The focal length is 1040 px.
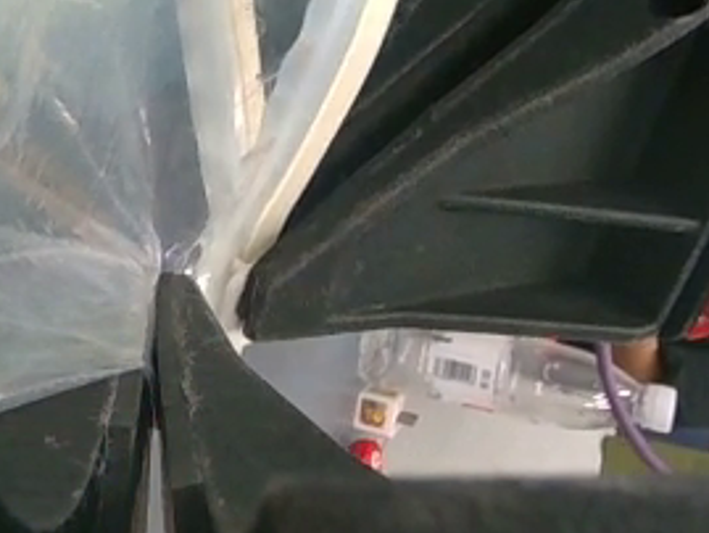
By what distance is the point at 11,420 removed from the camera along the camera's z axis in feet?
0.29

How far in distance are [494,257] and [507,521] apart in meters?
0.15

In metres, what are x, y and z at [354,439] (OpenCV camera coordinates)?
(-0.003, 0.141, 0.883)

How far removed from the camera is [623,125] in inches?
7.22

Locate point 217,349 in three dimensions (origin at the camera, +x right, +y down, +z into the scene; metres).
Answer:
(-0.015, 0.009, 0.110)

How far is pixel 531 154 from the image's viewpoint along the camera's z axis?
174mm

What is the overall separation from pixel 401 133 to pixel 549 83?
0.02m

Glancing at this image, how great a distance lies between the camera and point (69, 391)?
0.313 feet

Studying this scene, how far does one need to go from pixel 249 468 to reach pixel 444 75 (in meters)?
0.11

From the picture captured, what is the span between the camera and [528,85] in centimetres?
16.3

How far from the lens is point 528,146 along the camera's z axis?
0.566 ft

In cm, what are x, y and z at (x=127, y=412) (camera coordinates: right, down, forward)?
(-2.2, 1.4, 9.9)

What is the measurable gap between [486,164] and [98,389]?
0.293ft

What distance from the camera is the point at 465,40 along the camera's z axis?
0.568ft

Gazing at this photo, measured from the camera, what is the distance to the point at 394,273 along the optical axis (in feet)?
0.56

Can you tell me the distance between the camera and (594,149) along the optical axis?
182 mm

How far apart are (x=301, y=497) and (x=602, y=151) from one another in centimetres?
15.3
